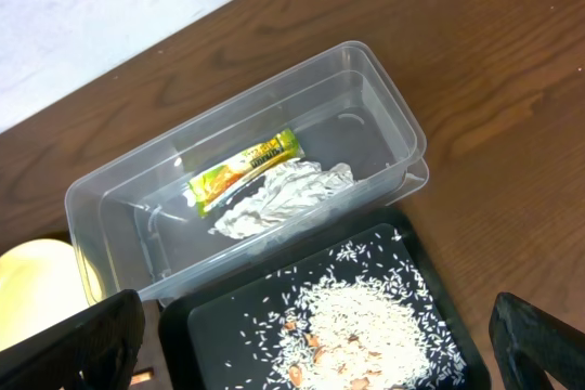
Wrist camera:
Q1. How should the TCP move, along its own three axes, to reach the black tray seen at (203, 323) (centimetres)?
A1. 11.8 centimeters to the left, 21.2 centimeters down, 21.1 centimeters forward

